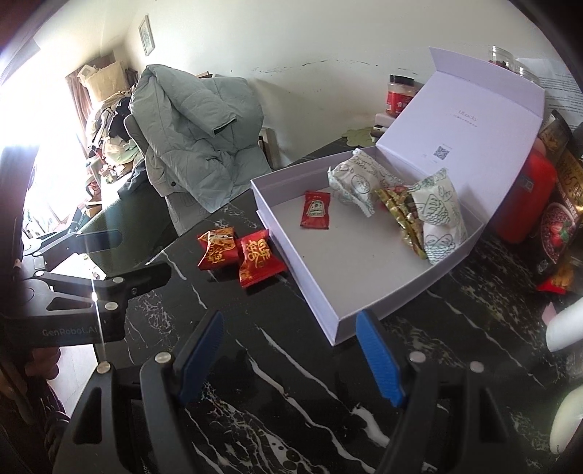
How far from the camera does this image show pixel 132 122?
525 millimetres

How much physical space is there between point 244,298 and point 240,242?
0.075 meters

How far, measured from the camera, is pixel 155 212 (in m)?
0.892

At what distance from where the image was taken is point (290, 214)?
0.317 meters

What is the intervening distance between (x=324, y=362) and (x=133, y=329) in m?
0.238

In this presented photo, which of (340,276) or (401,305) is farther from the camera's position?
(340,276)

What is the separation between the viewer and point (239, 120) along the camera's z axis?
27.85 inches

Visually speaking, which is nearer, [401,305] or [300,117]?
[401,305]

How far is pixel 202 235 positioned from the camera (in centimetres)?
29.1

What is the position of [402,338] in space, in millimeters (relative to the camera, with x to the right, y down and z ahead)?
(111, 84, 190)

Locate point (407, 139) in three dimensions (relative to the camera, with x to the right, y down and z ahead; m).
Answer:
(0.185, -0.177, 0.286)

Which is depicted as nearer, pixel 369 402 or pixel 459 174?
pixel 369 402

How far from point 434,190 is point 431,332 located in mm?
147

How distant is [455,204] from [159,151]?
0.768 meters

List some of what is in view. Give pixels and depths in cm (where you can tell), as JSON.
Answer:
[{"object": "red packets", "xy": [216, 248], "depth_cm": 26.2}, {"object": "box", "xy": [310, 291]}]

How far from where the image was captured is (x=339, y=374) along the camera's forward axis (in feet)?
0.585

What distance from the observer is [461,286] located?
21.0 cm

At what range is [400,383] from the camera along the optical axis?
6.4cm
